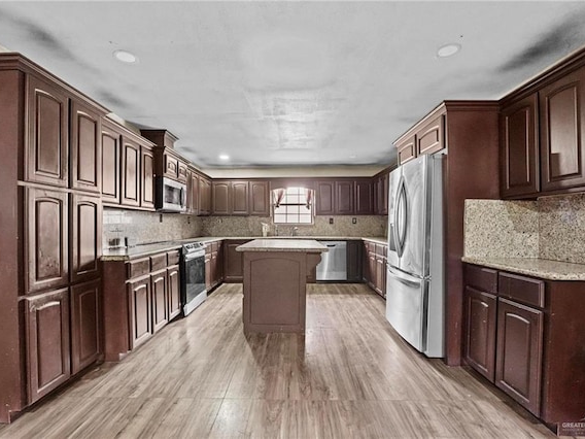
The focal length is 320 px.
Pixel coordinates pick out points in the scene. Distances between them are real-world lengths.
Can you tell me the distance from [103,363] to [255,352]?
1.32 meters

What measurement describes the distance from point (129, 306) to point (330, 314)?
247 centimetres

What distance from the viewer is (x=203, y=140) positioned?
15.9ft

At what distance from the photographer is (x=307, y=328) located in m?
3.69

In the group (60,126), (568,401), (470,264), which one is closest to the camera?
(568,401)

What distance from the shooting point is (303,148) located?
537cm

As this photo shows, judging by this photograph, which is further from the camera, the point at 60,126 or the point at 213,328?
the point at 213,328

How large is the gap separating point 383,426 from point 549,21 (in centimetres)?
269

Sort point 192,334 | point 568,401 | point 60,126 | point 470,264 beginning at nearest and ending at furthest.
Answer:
point 568,401
point 60,126
point 470,264
point 192,334

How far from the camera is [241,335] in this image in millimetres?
3441

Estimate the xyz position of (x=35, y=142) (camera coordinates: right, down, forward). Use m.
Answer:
(-1.66, -0.49, 2.03)

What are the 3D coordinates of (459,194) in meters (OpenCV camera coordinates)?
(1.46, -0.22, 2.76)

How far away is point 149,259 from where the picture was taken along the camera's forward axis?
3.22 meters

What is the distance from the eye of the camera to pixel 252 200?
682 cm

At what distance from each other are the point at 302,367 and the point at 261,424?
0.81 metres

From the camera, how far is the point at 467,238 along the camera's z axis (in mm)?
2767

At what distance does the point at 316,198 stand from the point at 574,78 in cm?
497

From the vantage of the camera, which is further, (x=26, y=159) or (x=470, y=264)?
(x=470, y=264)

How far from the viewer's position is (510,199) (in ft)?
8.82

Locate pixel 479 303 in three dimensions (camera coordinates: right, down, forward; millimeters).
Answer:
(1493, 671, 2530)

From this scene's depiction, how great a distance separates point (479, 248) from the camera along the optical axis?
109 inches

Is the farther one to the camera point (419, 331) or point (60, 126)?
point (419, 331)

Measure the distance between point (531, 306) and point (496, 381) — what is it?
69 centimetres
